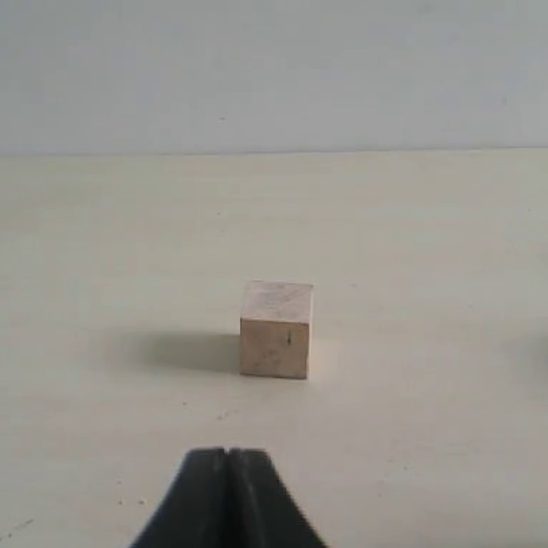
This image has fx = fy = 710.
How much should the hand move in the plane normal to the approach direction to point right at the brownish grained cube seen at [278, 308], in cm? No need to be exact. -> You'd move 3cm right and 6cm down.
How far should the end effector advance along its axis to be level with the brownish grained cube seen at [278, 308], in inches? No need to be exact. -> Looks like 10in.
